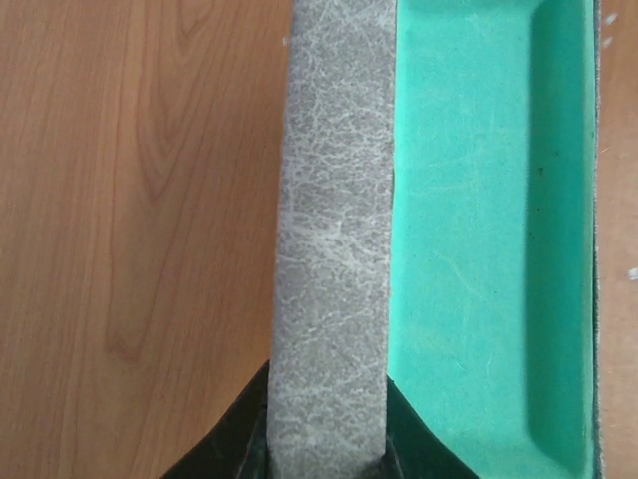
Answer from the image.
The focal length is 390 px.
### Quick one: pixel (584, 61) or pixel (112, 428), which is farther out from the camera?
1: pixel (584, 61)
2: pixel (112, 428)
2: pixel (112, 428)

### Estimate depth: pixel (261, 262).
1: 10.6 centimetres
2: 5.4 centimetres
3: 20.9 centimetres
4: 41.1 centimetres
3: 20.9 centimetres

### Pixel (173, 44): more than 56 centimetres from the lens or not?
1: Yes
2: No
2: No

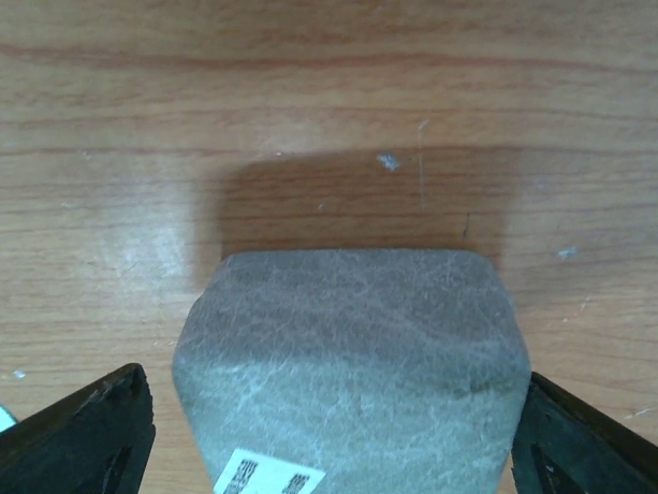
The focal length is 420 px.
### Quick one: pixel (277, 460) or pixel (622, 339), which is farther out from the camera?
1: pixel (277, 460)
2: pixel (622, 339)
2: pixel (622, 339)

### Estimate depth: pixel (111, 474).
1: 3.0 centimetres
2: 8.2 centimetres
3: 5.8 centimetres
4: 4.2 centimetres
2: 8.2 centimetres

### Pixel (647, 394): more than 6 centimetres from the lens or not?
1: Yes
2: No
1: Yes

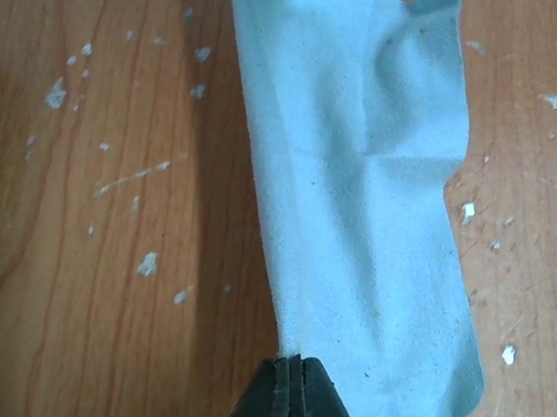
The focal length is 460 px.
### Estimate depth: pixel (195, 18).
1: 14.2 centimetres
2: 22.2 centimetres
1: 14.2 centimetres

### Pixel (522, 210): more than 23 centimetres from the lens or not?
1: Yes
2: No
2: No

